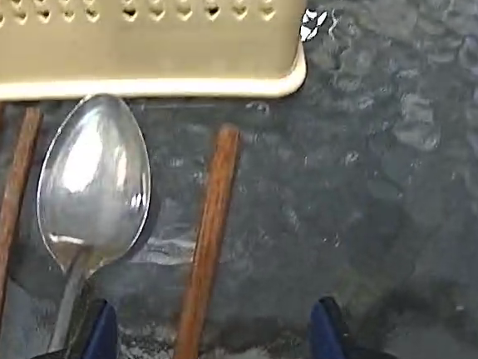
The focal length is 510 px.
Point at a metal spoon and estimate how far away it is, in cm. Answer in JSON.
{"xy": [94, 187], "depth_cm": 14.6}
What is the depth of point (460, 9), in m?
0.224
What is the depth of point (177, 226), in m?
0.161
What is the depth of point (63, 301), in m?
0.146
